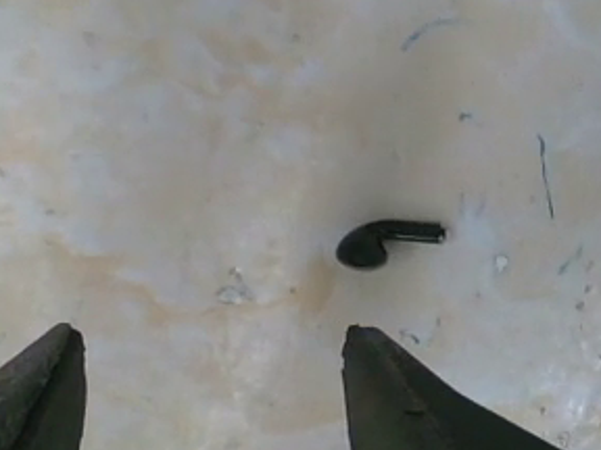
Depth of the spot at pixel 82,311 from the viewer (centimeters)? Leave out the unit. 27.2
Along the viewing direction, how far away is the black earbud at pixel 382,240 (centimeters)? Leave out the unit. 25.2
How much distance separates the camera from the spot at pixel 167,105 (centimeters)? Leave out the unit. 26.1
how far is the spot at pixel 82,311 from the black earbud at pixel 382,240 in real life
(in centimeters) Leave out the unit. 10.3
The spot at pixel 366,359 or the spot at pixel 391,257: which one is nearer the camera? spot at pixel 366,359
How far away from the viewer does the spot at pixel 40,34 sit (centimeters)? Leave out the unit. 26.6
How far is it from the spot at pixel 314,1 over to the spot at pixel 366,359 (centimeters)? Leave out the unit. 14.8
